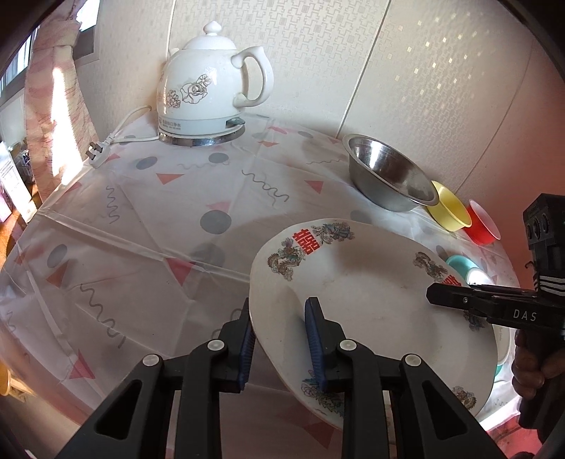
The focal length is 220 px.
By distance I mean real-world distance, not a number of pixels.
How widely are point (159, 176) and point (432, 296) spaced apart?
0.319 meters

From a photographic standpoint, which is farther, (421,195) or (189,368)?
(421,195)

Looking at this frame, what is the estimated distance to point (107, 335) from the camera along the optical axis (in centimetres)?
11.3

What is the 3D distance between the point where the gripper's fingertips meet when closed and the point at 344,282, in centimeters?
6.9

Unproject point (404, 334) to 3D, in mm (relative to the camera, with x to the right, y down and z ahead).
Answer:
(101, 72, 147)

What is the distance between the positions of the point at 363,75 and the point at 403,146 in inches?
7.36

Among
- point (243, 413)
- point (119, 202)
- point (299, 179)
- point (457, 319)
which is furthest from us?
point (299, 179)

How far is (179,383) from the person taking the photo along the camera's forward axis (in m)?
0.064

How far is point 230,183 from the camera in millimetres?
241

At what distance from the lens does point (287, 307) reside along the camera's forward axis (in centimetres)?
12.3

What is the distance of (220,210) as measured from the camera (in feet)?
0.702

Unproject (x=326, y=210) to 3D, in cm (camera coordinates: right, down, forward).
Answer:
(5.4, -4.2, 25.1)

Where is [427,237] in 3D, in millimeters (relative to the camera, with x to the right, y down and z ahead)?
(225, -15, 279)

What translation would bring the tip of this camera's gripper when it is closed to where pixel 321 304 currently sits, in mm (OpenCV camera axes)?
(30, 7, 21)

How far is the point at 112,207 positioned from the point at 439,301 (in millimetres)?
338

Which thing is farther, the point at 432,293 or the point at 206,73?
the point at 206,73

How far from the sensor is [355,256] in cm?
19.1

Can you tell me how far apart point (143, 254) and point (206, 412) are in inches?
6.22

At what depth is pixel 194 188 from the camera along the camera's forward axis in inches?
8.84

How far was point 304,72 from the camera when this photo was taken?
31.1 cm

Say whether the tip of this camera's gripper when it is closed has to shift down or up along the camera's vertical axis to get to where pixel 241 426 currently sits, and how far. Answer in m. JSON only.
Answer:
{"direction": "down", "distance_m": 0.083}

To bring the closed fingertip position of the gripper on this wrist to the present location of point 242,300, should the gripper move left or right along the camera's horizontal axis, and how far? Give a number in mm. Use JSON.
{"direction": "left", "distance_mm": 30}

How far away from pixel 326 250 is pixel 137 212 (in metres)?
0.191

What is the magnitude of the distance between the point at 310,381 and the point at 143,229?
0.188 meters

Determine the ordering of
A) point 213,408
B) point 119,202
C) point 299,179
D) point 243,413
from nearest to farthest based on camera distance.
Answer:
point 213,408, point 243,413, point 119,202, point 299,179

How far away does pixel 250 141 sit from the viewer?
12.39 inches

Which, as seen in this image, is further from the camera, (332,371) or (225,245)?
(225,245)
